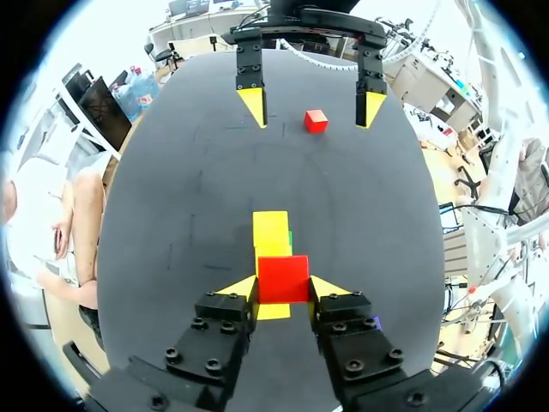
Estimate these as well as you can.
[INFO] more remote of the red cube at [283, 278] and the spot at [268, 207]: the spot at [268, 207]
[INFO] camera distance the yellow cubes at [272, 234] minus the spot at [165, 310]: -3.7 cm
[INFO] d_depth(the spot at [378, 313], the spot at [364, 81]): 9.9 cm
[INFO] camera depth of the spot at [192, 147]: 27.5 cm
